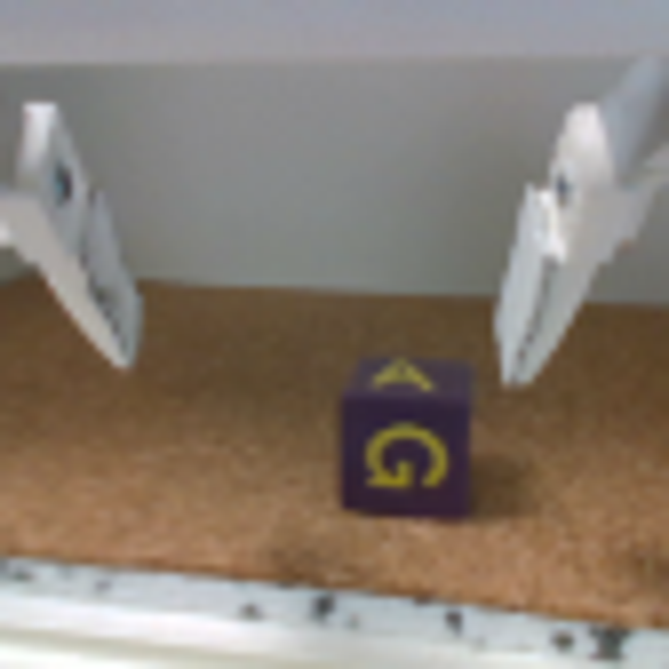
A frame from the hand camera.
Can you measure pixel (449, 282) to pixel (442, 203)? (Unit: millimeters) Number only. 45
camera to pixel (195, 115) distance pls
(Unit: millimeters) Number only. 475
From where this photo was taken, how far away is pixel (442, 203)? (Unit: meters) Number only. 0.462
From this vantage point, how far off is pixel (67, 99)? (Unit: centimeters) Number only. 48.6
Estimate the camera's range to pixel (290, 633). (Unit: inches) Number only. 7.7
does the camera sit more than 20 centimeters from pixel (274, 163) yes
